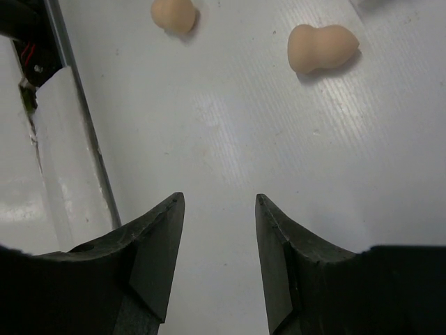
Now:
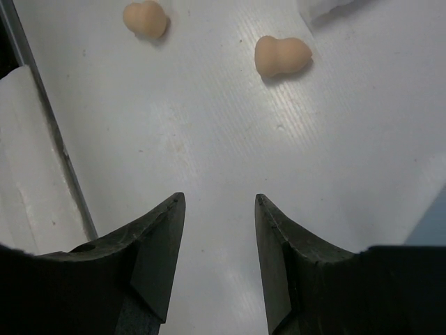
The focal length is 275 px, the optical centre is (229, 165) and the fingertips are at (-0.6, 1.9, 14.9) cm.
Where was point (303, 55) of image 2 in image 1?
[347, 46]
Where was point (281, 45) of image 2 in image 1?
[320, 35]
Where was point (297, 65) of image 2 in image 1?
[340, 58]
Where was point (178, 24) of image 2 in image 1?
[207, 16]
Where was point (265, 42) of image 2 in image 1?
[300, 33]
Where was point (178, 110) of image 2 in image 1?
[204, 111]
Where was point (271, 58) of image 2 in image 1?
[306, 51]
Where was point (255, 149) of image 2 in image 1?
[286, 156]
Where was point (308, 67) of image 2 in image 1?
[354, 60]
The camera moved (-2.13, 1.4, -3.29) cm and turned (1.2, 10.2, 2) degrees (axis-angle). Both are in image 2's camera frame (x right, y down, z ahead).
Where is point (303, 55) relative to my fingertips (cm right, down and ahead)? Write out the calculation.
Same point in image 1: (347, 46)
Lens distortion: small
With the camera's turn undone = (347, 46) rotated by (-1.2, -10.2, -2) degrees = (288, 56)
Disparity in x = 288 − 303 = -15 px
Pixels from centre = 288 − 229 = 59 px
Depth = (focal length × move right − pixels from centre × move ahead) / disparity = (275 × (-2.13) − 59 × (-3.29)) / (-15) = (-585.75 − (-194.11)) / (-15) = -391.64 / (-15) = 26.1 cm
Right of the camera = (x − centre x) × depth / focal length = (303 − 229) × 26.1 / 275 = 7.0 cm
Down from the camera = (y − centre y) × depth / focal length = (55 − 165) × 26.1 / 275 = -10.4 cm
Offset = (right, down, depth) − fingertips = (7.0, -10.4, 26.1) − (-0.6, 1.9, 14.9) = (7.6, -12.3, 11.2) cm
Would the fingertips close on that exact spot? no
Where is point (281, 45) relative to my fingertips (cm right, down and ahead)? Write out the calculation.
Same point in image 1: (320, 35)
Lens distortion: small
With the camera's turn undone = (320, 35) rotated by (-1.2, -10.2, -2) degrees = (263, 45)
Disparity in x = 263 − 281 = -18 px
Pixels from centre = 263 − 229 = 34 px
Depth = (focal length × move right − pixels from centre × move ahead) / disparity = (275 × (-2.13) − 34 × (-3.29)) / (-18) = (-585.75 − (-111.86)) / (-18) = -473.89 / (-18) = 26.3 cm
Right of the camera ≈ 5.1 cm
Down from the camera ≈ -11.6 cm
Offset = (right, down, depth) − fingertips = (5.1, -11.6, 26.3) − (-0.6, 1.9, 14.9) = (5.7, -13.5, 11.4) cm
Would the fingertips close on that exact spot? no
